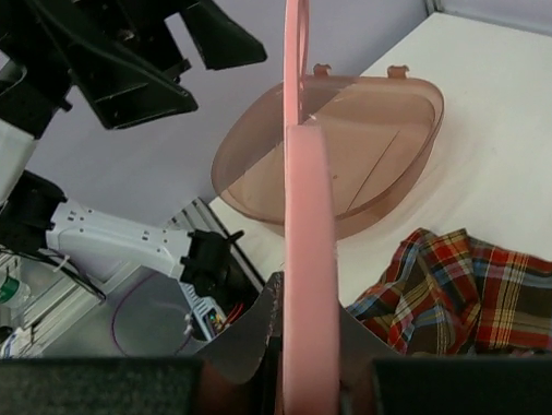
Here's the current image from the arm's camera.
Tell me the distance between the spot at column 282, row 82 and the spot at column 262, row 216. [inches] 14.2
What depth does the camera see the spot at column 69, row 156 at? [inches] 32.2
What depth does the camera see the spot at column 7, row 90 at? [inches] 16.0
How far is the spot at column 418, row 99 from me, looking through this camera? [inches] 28.6
